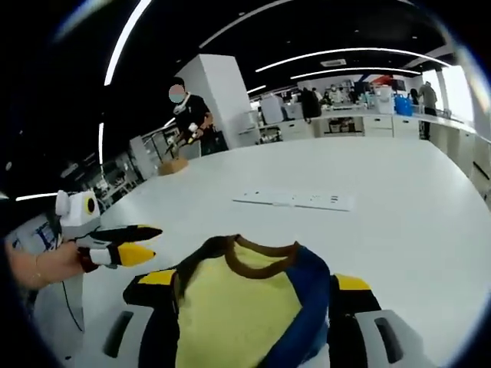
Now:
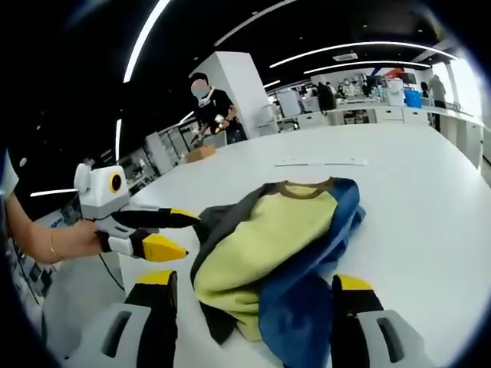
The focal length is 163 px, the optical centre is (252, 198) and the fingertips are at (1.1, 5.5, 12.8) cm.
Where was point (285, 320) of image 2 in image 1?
out of view
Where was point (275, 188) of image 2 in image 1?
[224, 245]
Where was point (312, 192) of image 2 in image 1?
[266, 267]
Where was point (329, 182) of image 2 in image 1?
[292, 249]
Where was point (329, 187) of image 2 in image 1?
[290, 260]
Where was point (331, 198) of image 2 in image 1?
[290, 289]
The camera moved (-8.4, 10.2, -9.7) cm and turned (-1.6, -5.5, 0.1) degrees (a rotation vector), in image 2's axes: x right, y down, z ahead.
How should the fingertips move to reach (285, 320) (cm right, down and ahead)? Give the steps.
Same point in image 1: out of view, so can't triangulate
Depth ≈ 11.4 cm
Right of the camera ≈ 3.0 cm
Down from the camera ≈ 10.9 cm
Offset = (right, down, depth) − fingertips = (3.0, 10.9, 11.4) − (1.1, 5.5, 12.8) = (1.9, 5.4, -1.4) cm
Between the fingers? no
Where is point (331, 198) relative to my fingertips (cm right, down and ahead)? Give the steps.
Same point in image 1: (290, 289)
Lens distortion: too large to triangulate
Depth ≈ 24.9 cm
Right of the camera ≈ 13.1 cm
Down from the camera ≈ 0.0 cm
Offset = (right, down, depth) − fingertips = (13.1, 0.0, 24.9) − (1.1, 5.5, 12.8) = (12.0, -5.5, 12.1) cm
Between the fingers? no
